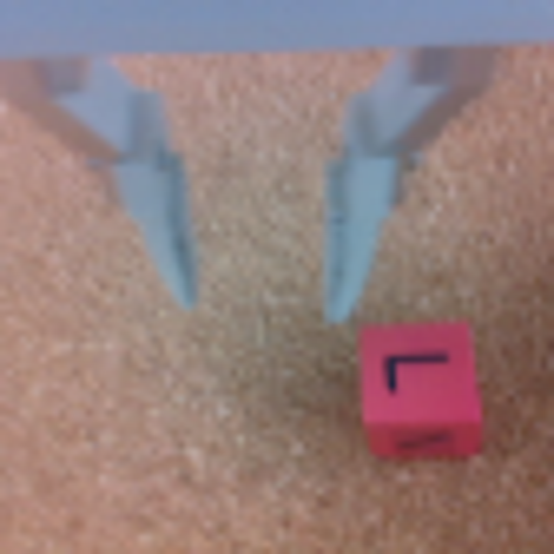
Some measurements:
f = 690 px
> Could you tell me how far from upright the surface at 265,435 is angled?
around 90 deg
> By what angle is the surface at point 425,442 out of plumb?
around 2 deg
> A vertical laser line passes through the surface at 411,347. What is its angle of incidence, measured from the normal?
around 2 deg
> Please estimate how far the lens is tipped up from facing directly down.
around 32 deg
